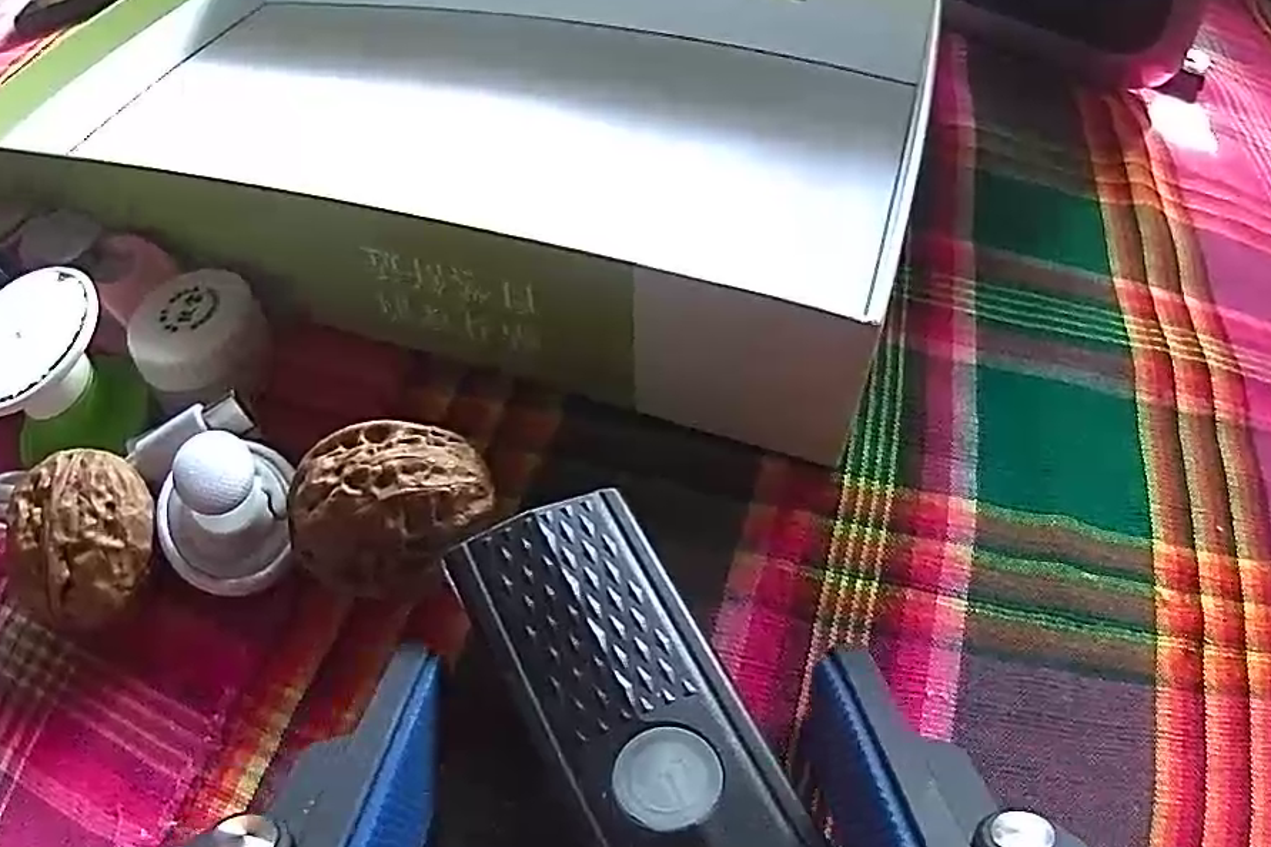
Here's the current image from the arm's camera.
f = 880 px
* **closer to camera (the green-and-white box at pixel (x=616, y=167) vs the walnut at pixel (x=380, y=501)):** the walnut
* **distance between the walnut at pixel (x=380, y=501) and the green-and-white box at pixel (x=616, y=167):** 0.119 m
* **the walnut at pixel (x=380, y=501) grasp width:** 0.030 m
